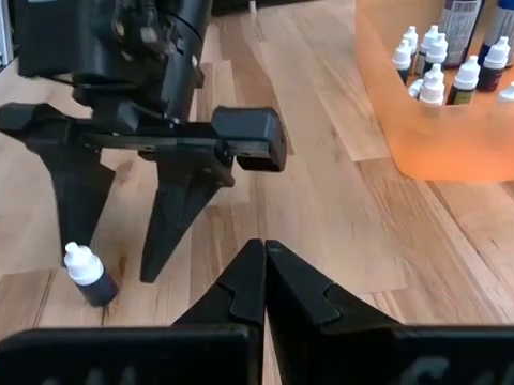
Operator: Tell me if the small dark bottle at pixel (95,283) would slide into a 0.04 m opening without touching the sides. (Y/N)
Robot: Y
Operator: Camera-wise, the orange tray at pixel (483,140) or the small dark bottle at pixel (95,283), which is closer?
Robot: small dark bottle
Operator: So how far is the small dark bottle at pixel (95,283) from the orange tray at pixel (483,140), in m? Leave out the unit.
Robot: 0.265
